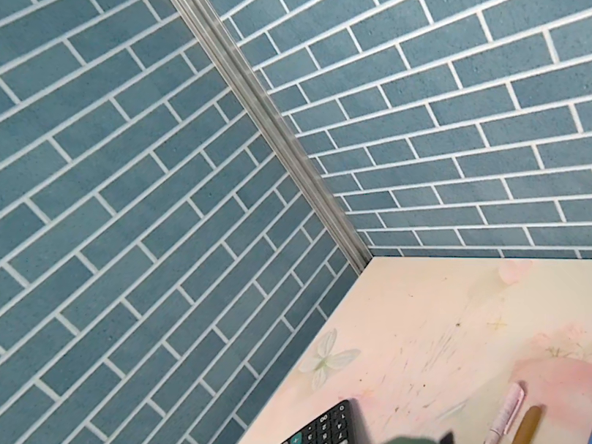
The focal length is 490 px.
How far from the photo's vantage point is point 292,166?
2.951 ft

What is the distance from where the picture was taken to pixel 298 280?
2.989 feet

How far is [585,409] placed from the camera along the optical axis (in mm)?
451

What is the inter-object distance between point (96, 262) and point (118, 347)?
11.3cm

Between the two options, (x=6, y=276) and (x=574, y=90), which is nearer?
(x=574, y=90)

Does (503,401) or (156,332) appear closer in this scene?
(503,401)

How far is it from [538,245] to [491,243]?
7.7cm

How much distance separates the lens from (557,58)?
463 mm

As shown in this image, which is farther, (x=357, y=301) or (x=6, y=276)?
(x=357, y=301)

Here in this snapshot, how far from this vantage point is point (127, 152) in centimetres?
76.0

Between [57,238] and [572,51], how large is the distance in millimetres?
652

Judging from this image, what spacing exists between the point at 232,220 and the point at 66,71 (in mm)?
293

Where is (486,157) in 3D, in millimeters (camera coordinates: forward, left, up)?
(614, -254, 79)

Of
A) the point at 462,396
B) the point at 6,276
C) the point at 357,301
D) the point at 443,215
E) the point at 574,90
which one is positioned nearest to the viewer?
the point at 574,90

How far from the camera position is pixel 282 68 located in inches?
30.92

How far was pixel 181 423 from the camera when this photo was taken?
790 mm

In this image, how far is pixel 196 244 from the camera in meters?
0.810

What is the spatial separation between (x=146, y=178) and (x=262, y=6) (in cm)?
28.4

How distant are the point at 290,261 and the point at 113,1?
17.89 inches

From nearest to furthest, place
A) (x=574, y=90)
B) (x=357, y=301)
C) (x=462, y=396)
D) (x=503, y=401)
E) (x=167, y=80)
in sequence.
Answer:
(x=574, y=90) → (x=503, y=401) → (x=462, y=396) → (x=167, y=80) → (x=357, y=301)

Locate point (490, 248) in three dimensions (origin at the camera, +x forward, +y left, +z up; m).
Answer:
(0.718, -0.303, -0.040)

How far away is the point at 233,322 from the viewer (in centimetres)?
84.0

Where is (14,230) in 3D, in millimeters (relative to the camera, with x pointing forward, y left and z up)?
(687, 325, -8)
